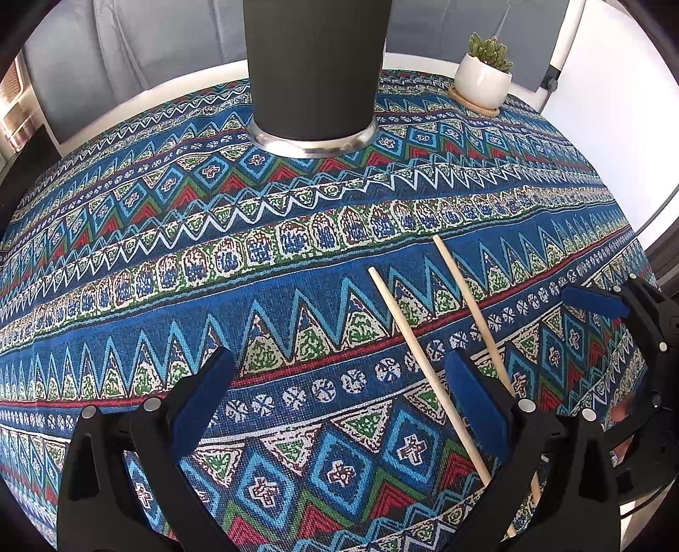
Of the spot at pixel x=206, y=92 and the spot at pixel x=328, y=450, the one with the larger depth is the spot at pixel x=206, y=92.
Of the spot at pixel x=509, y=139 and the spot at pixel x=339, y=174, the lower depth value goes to the spot at pixel x=339, y=174.
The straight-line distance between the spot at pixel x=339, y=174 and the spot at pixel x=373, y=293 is 9.3 cm.
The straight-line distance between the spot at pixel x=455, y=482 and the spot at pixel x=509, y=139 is 35.6 cm.
